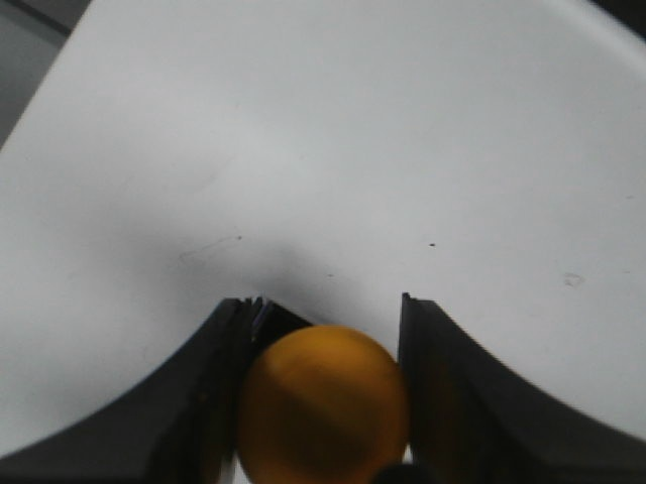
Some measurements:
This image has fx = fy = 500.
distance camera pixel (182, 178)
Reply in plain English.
I'd estimate 19.2 cm.
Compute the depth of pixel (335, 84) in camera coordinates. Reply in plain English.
It's about 20.6 cm away.
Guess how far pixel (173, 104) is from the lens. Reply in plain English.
Depth: 19.2 cm.
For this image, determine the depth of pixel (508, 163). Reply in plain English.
Depth: 22.1 cm.
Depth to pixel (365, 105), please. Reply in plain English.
20.8 cm.
